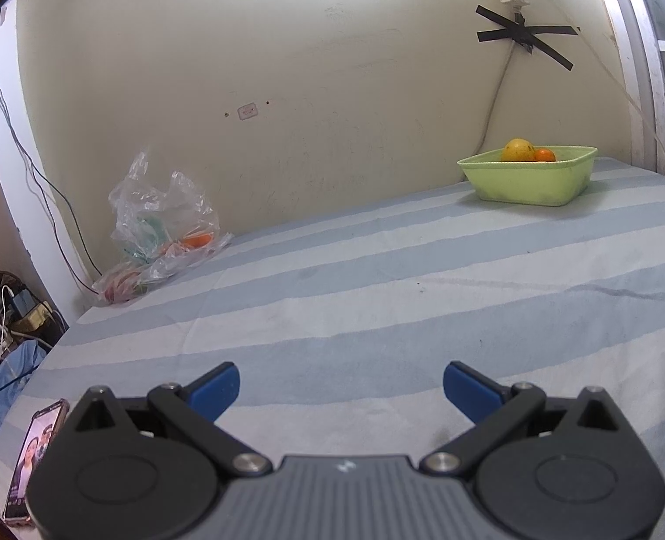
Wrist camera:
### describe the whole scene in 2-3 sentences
A gripper with blue-padded fingers faces a wide flat surface covered in grey and white striped fabric. A light green plastic container with fruit sits at the far right, and a clear plastic bag with some items in it is at the left. Behind them is a plain cream wall with black tape stuck on it near the top right.

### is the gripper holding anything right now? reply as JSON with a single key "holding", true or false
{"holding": false}

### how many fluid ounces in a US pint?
There are 16 US fluid ounces in a US pint.

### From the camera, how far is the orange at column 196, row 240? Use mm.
532 mm.

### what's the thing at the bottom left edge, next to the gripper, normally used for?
Calls, messages and apps

